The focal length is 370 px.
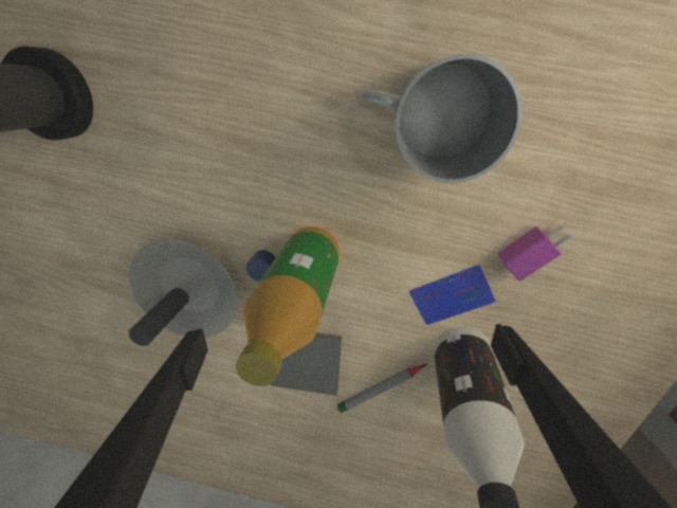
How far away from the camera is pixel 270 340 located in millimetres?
269

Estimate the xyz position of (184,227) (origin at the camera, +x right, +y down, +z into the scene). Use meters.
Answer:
(-0.186, -0.033, 0.444)

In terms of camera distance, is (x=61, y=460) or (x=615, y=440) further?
(x=61, y=460)

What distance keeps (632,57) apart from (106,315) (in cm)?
66.8

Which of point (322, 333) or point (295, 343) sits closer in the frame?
point (295, 343)

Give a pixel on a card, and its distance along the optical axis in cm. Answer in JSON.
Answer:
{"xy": [453, 295], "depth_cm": 43.1}

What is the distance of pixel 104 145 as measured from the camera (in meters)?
0.414

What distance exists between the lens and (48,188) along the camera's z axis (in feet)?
1.472

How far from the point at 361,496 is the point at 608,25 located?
699 mm

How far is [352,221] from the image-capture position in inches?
16.16

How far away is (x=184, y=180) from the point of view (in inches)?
16.46

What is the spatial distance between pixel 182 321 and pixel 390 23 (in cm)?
42.3

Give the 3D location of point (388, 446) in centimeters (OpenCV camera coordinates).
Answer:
(7.6, 29.0, 55.6)

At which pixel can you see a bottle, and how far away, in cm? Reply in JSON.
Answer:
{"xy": [288, 304], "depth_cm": 28.9}

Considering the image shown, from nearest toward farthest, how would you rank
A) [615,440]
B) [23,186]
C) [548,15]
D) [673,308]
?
1. [548,15]
2. [673,308]
3. [23,186]
4. [615,440]

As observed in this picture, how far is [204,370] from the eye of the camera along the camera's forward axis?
1.784ft

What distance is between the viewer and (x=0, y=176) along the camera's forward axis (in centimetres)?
45.1

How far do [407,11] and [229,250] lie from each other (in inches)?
12.26

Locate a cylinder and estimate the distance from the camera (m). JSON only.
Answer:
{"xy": [259, 265], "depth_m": 0.425}

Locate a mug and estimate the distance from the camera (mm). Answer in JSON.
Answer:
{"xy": [454, 116], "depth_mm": 347}

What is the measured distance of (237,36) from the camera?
348mm

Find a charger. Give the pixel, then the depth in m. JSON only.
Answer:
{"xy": [531, 252], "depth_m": 0.365}

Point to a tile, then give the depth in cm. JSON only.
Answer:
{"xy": [312, 366], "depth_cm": 49.7}
